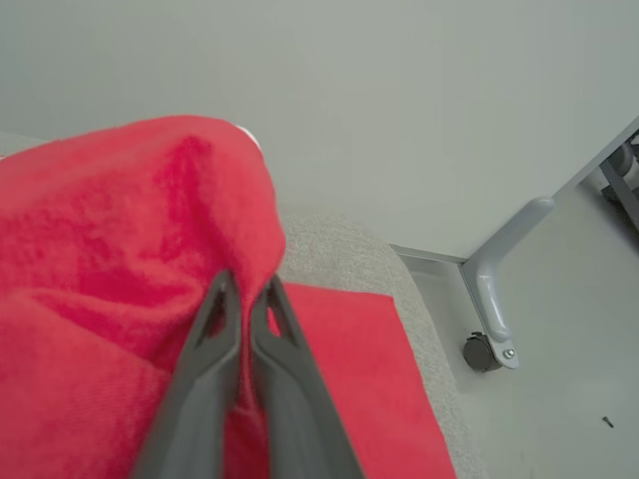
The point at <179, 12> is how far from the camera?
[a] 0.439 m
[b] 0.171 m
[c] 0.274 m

a

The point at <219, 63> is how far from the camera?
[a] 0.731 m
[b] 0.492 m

b

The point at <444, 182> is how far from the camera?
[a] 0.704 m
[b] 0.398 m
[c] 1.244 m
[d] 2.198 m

a

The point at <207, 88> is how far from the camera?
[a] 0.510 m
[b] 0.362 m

a

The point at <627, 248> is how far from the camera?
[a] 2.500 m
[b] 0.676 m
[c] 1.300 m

c

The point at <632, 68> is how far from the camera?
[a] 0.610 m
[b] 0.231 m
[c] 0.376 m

a

